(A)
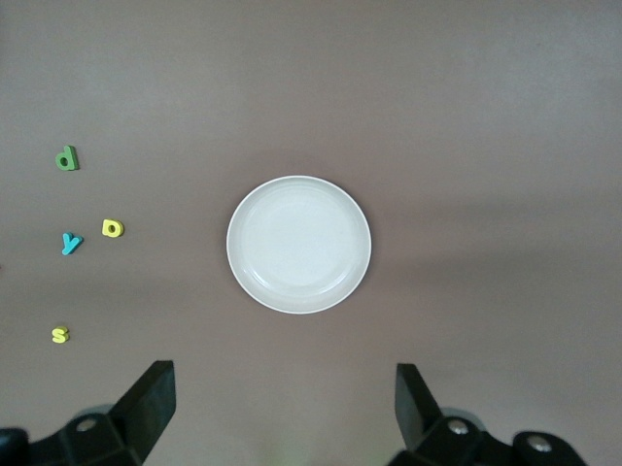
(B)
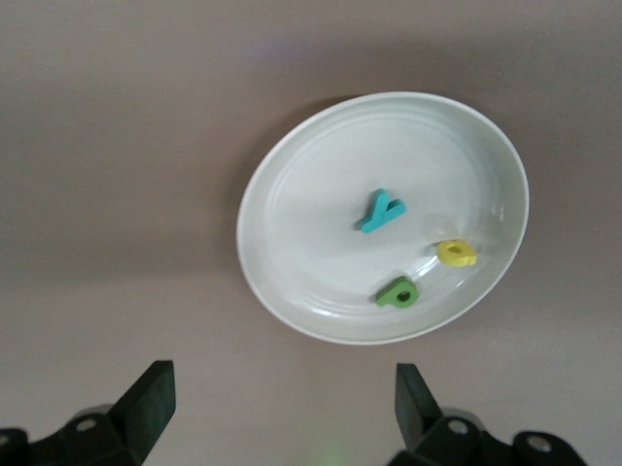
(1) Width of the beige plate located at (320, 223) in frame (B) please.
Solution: 195 mm
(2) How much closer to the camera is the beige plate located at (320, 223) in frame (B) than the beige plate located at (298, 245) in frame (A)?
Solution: 267 mm
